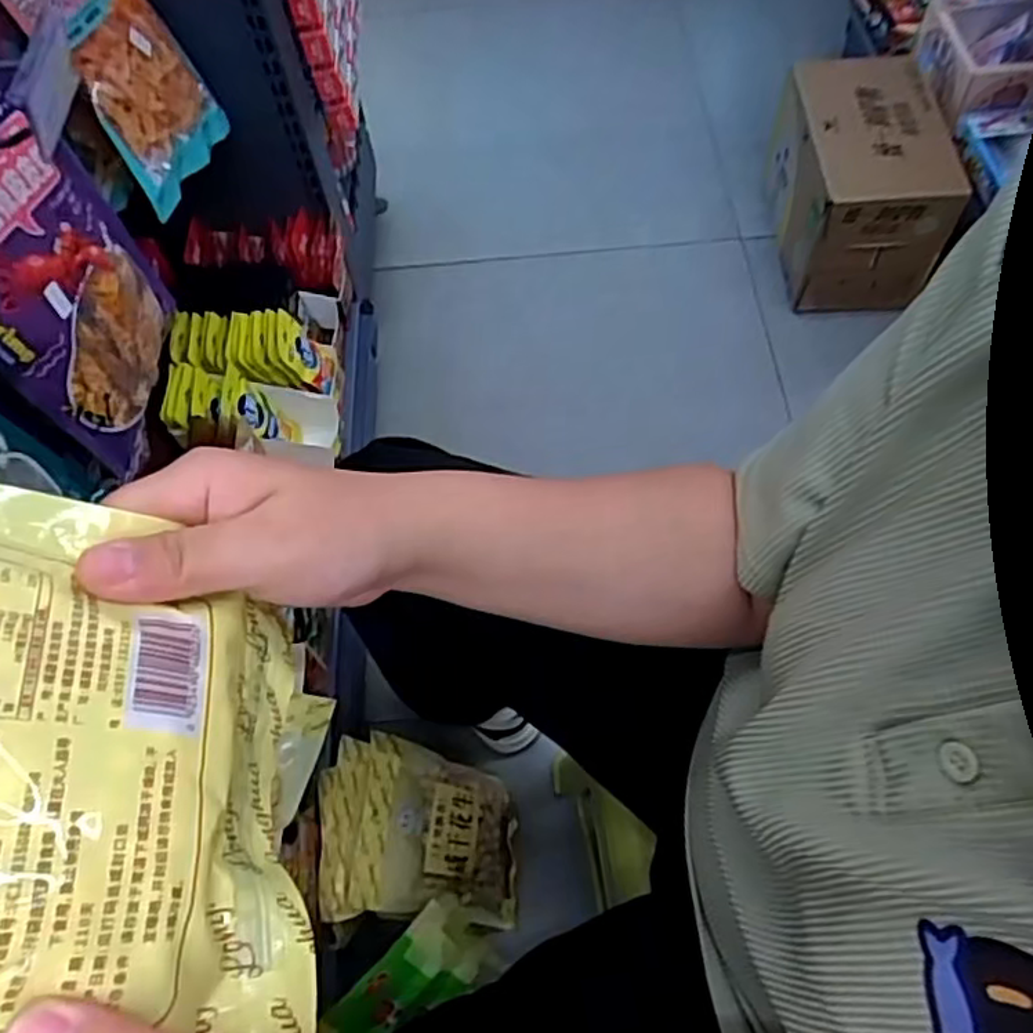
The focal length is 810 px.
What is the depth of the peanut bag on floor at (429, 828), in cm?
86.5
